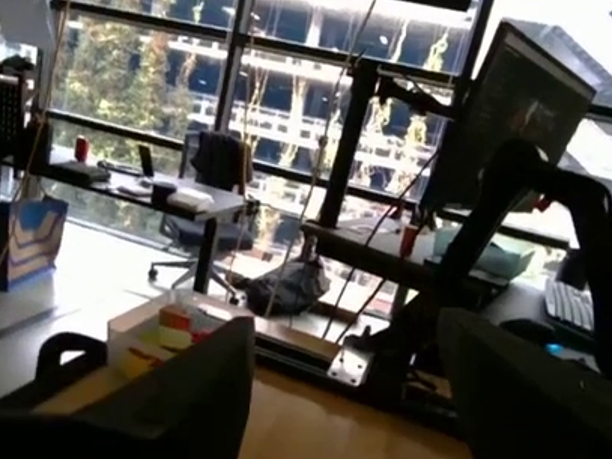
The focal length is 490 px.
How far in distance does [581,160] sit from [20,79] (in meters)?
3.23

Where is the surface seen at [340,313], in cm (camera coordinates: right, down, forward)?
(22.3, 55.5, 319.4)

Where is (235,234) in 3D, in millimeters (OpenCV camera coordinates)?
(-459, 31, 3126)

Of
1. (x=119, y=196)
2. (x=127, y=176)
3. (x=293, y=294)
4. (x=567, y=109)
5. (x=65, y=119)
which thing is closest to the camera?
(x=567, y=109)

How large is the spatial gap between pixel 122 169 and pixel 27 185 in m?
0.64

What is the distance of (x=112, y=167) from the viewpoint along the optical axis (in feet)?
8.50

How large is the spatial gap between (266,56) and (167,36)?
0.74 m

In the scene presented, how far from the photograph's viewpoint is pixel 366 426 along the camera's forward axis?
0.66 metres

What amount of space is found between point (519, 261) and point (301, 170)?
7.939 feet

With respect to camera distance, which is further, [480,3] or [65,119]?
[65,119]

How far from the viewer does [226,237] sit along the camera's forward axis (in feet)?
9.51

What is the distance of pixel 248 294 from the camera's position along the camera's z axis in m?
3.09

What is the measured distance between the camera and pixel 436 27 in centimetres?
323.7

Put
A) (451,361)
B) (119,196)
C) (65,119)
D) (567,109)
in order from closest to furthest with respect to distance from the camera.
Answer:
(451,361) < (567,109) < (119,196) < (65,119)

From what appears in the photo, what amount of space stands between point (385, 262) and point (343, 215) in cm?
30.9

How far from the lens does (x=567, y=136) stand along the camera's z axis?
49.83 inches

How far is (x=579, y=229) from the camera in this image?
1.920 feet

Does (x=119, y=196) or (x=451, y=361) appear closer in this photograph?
(x=451, y=361)

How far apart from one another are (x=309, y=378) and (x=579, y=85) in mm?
953

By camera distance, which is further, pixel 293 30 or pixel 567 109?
pixel 293 30

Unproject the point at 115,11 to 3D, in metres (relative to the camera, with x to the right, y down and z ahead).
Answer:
(-1.377, -1.567, 3.483)

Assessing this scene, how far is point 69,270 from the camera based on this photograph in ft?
10.50

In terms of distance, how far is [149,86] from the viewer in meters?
3.50
